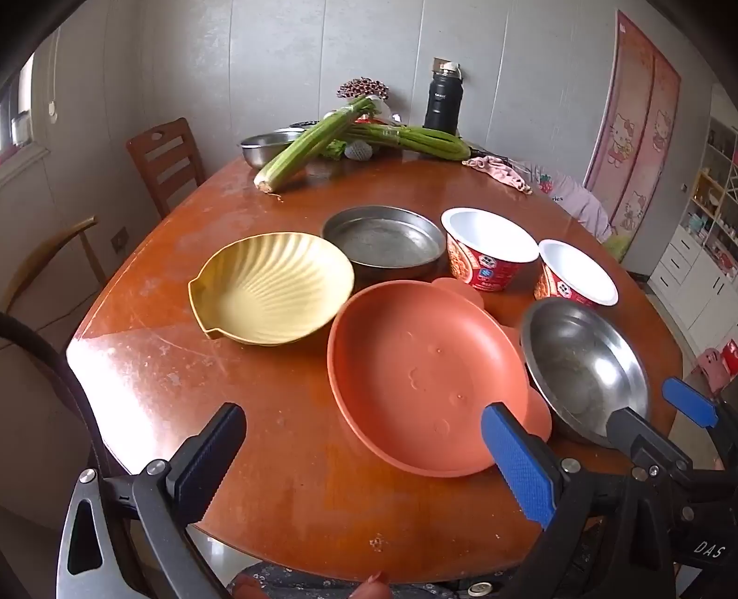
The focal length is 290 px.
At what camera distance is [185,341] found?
20.7 cm

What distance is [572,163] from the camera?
122.1 centimetres

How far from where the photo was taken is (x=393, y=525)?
0.12 metres

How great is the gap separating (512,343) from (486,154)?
720 mm

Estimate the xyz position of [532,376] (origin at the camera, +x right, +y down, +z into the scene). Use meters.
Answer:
(0.104, 0.047, 0.154)

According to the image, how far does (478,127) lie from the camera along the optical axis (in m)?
1.12

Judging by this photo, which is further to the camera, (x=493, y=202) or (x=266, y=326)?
(x=493, y=202)

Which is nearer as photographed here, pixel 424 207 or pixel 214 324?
pixel 214 324

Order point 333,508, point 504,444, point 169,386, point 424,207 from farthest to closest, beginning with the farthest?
point 424,207 → point 169,386 → point 333,508 → point 504,444

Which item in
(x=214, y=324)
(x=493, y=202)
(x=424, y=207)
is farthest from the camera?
(x=493, y=202)

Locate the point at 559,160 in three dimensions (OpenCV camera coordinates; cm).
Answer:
(106.4, -81.2, 121.2)

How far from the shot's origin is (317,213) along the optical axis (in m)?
0.39

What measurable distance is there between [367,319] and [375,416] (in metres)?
0.08

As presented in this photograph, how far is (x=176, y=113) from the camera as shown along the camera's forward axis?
34.76 inches

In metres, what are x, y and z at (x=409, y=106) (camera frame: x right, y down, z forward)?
(0.179, -0.852, 1.040)

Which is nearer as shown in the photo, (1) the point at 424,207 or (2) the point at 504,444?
(2) the point at 504,444

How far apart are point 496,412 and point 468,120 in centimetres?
140.9

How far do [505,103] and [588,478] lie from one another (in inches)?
59.75

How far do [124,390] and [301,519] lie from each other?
6.94 inches

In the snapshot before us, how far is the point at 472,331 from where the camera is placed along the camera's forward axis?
218 millimetres

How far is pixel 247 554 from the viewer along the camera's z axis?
10.0cm

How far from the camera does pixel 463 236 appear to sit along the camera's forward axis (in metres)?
0.33

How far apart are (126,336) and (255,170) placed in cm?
46.8
